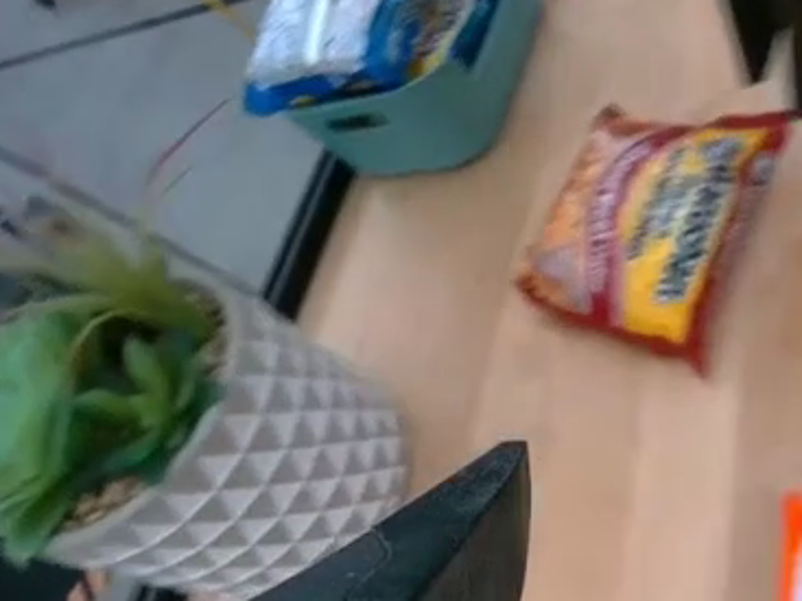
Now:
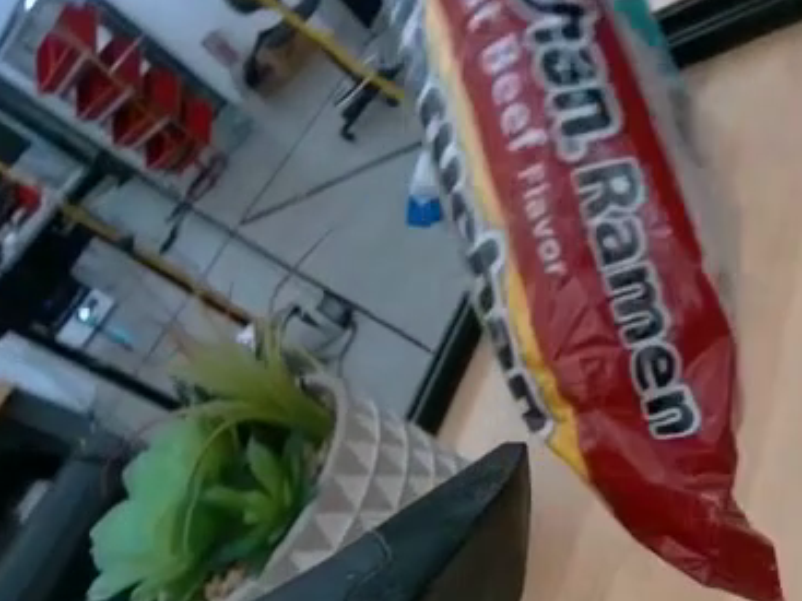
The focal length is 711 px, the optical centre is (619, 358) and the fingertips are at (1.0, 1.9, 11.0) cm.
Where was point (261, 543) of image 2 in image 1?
[156, 449]
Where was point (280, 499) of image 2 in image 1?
[172, 400]
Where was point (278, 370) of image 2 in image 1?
[152, 262]
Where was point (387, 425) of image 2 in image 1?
[275, 323]
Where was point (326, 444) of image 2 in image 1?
[214, 345]
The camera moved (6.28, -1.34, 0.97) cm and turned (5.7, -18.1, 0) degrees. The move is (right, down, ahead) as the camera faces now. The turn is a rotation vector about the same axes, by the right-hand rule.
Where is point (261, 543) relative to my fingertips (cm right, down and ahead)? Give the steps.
Same point in image 1: (156, 449)
Lens distortion: small
Corrected for the turn = (156, 449) rotated by (-5.7, 18.1, 0) degrees = (424, 505)
Shift in x = 424 - 261 = 163 px
Pixels from centre = 424 - 619 = -195 px
Depth = (focal length * move right - pixels from centre * move ahead) / shift = (711 * 6.28 - (-195) * 0.97) / 163 = (4465.08 - (-189.15)) / 163 = 4654.23 / 163 = 28.6 cm
Right of the camera = (x - centre x) * depth / focal length = (261 - 619) * 28.6 / 711 = -14.4 cm
Down from the camera = (y - centre y) * depth / focal length = (543 - 358) * 28.6 / 711 = 7.4 cm
Offset = (right, down, depth) - fingertips = (-14.4, 7.4, 28.6) - (1.0, 1.9, 11.0) = (-15.4, 5.5, 17.6) cm
Is that point where the fingertips would close? no
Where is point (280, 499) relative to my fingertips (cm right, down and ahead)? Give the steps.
Same point in image 1: (172, 400)
Lens distortion: small
Corrected for the turn = (172, 400) rotated by (-5.7, 18.1, 0) degrees = (438, 462)
Shift in x = 438 - 280 = 158 px
Pixels from centre = 438 - 619 = -181 px
Depth = (focal length * move right - pixels from centre * move ahead) / shift = (711 * 6.28 - (-181) * 0.97) / 158 = (4465.08 - (-175.57)) / 158 = 4640.65 / 158 = 29.4 cm
Right of the camera = (x - centre x) * depth / focal length = (280 - 619) * 29.4 / 711 = -14.0 cm
Down from the camera = (y - centre y) * depth / focal length = (499 - 358) * 29.4 / 711 = 5.8 cm
Offset = (right, down, depth) - fingertips = (-14.0, 5.8, 29.4) - (1.0, 1.9, 11.0) = (-15.0, 3.9, 18.4) cm
Is that point where the fingertips would close? no
